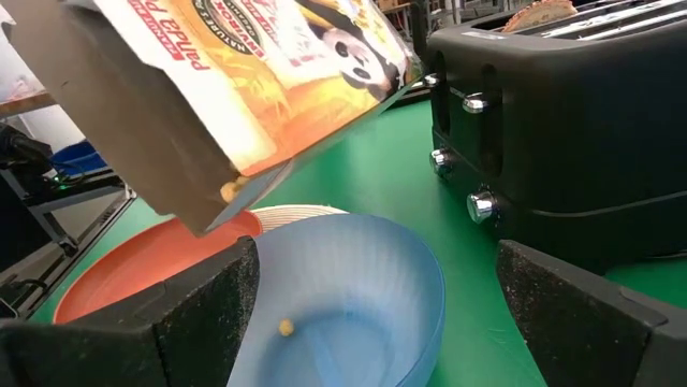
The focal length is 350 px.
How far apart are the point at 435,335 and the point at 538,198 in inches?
5.42

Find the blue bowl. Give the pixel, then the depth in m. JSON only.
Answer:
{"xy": [344, 296], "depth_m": 0.274}

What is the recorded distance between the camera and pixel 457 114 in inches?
12.51

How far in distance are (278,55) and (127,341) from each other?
0.17 m

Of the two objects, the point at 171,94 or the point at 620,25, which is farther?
the point at 620,25

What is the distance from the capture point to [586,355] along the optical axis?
0.07 metres

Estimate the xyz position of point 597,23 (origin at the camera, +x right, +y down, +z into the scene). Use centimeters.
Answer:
(22.2, -15.0, 29.8)

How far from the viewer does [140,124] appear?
146 mm

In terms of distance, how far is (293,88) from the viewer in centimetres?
18.7

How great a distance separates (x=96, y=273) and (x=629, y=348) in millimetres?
435

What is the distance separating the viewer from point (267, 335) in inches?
10.14

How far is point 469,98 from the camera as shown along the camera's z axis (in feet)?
0.87

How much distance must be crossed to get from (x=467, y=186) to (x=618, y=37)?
0.17 m

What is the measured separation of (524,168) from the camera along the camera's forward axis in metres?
0.24

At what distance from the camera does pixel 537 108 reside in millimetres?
213

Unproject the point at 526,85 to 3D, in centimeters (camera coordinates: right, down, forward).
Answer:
(11.4, -6.8, 21.3)

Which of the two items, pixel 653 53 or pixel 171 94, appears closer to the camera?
pixel 171 94
